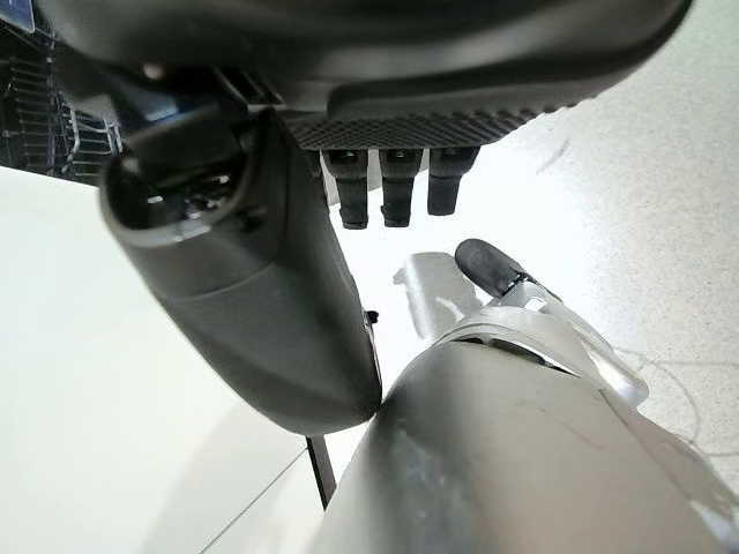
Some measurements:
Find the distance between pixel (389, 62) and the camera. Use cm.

~4.6cm

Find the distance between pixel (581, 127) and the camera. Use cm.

~57.8cm

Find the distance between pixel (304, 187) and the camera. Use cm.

~5.6cm

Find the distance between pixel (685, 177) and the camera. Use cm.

~55.8cm

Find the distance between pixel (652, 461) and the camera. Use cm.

~6.6cm

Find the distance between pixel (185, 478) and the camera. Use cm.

~39.6cm

